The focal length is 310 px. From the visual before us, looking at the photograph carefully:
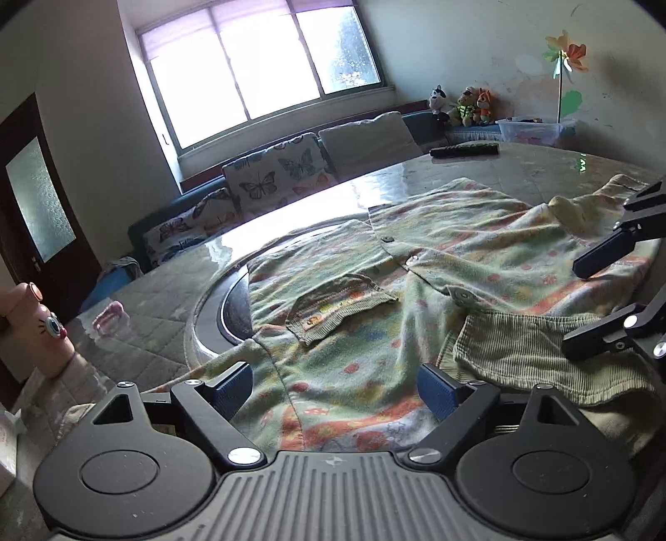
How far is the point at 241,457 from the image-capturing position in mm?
59

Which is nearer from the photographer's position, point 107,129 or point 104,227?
point 107,129

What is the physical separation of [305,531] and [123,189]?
2150 millimetres

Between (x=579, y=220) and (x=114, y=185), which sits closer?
(x=579, y=220)

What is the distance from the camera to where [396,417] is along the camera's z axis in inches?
5.61

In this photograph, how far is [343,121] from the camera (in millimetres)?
2223

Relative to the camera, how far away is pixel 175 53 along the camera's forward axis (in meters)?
1.768

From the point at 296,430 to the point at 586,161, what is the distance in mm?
620

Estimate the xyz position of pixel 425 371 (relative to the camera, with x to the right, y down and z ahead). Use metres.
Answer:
(0.040, 0.035, 0.131)

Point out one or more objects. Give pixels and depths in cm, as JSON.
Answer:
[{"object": "shirt", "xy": [416, 266], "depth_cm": 24.8}, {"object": "table", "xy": [478, 166], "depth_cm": 48.7}, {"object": "pocket", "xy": [520, 353], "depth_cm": 14.5}]

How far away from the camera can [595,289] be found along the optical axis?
0.151 m

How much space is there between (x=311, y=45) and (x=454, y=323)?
9.874ft

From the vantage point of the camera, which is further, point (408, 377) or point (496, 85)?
point (496, 85)

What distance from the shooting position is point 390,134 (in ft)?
5.803

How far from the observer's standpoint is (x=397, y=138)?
5.839 feet

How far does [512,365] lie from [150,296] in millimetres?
492

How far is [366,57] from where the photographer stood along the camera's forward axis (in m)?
2.335

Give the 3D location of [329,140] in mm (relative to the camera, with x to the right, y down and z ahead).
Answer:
(-39, -921, 1729)
